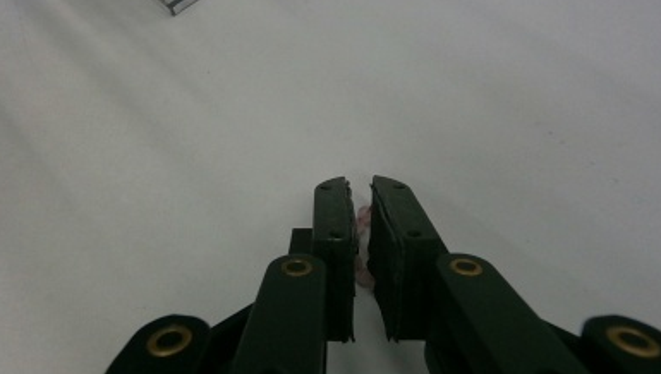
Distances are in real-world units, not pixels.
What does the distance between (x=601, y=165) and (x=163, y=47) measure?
167 mm

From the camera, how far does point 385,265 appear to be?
0.08m

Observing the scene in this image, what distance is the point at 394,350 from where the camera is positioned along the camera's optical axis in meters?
0.10

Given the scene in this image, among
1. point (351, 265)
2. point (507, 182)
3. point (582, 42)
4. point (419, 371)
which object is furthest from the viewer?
point (582, 42)

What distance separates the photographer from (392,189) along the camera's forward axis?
92mm

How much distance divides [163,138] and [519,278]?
0.407ft

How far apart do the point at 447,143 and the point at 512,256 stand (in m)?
0.04

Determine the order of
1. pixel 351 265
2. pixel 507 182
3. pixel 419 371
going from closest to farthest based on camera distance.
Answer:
pixel 351 265, pixel 419 371, pixel 507 182

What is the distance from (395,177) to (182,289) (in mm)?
74

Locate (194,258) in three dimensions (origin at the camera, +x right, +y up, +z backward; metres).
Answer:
(-0.041, -0.022, -0.114)

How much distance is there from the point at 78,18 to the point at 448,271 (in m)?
0.19

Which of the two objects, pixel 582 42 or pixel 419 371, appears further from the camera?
pixel 582 42

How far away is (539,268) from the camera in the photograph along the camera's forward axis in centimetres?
10.7

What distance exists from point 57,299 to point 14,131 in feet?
0.23

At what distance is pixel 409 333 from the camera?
0.08 metres

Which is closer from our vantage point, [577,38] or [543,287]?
[543,287]

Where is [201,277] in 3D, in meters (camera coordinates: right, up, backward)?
(-0.038, -0.027, -0.111)

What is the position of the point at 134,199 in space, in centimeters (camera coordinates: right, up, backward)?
(-6.5, -0.4, -12.3)

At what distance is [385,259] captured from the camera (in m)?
0.08

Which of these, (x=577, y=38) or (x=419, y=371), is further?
(x=577, y=38)

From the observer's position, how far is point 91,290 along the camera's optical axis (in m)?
0.11

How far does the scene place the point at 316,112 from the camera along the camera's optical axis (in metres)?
0.13

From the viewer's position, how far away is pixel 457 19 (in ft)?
0.49
